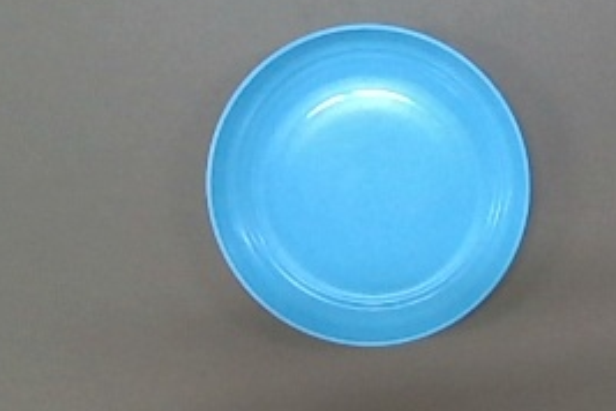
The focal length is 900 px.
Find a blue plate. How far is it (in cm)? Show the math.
Pixel: (367, 169)
Opposite edges: (208, 185), (529, 185)
Apparent size = 529 − 208 = 321 px
Actual size ≈ 19.6 cm
Distance = focal length × actual size / apparent size = 900 × 19.6 / 321 = 55.0 cm
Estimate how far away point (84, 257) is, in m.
0.576
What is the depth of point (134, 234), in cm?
57.4
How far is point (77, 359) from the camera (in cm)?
58.7
